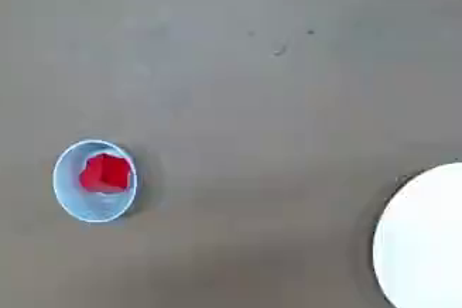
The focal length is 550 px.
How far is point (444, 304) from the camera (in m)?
0.599
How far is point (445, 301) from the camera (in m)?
0.599
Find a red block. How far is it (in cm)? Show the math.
Position in the image: (105, 175)
Edges: (83, 171), (130, 175)
Size in the image = sqrt((130 - 83)^2 + (175 - 171)^2) = 47 px
True size: about 4.9 cm
Distance = focal length * true size / size in the image = 550 * 4.9 / 47 = 57.3 cm
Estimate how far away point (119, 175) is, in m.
0.553
